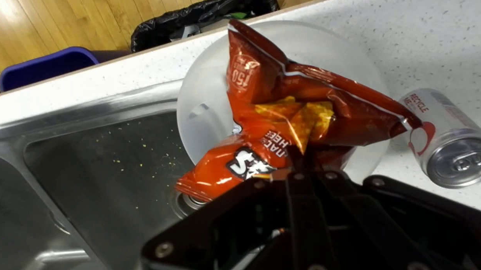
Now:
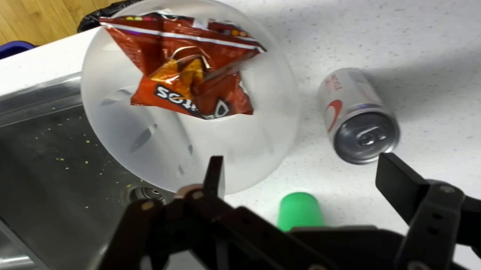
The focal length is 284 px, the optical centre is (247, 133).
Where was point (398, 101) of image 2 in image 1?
[477, 121]
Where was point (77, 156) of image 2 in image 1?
[132, 159]
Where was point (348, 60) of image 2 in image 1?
[428, 79]
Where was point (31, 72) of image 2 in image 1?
[113, 82]
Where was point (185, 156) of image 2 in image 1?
hidden
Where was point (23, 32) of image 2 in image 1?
[70, 35]
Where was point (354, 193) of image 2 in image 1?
hidden
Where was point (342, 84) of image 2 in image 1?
[428, 106]
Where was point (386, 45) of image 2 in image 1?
[471, 66]
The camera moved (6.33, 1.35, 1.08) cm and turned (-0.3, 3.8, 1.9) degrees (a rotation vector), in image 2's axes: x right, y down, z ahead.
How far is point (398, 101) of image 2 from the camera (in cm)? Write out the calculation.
Same point in image 1: (477, 121)
Lens distortion: small
Corrected for the turn = (477, 121) rotated by (0.3, -3.8, -1.9) degrees = (447, 113)
Shift in x = 447 - 398 = 49 px
Pixels from centre = 447 - 247 = 200 px
Depth = (focal length × move right - pixels from centre × move ahead) / shift = (284 × 6.33 - 200 × 1.08) / 49 = (1797.72 - 216) / 49 = 1581.72 / 49 = 32.3 cm
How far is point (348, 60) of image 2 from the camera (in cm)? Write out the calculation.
Same point in image 1: (428, 79)
Lens distortion: small
Corrected for the turn = (428, 79) rotated by (0.3, -3.8, -1.9) degrees = (401, 74)
Shift in x = 401 - 348 = 53 px
Pixels from centre = 401 - 247 = 154 px
Depth = (focal length × move right - pixels from centre × move ahead) / shift = (284 × 6.33 - 154 × 1.08) / 53 = (1797.72 - 166.32) / 53 = 1631.4 / 53 = 30.8 cm
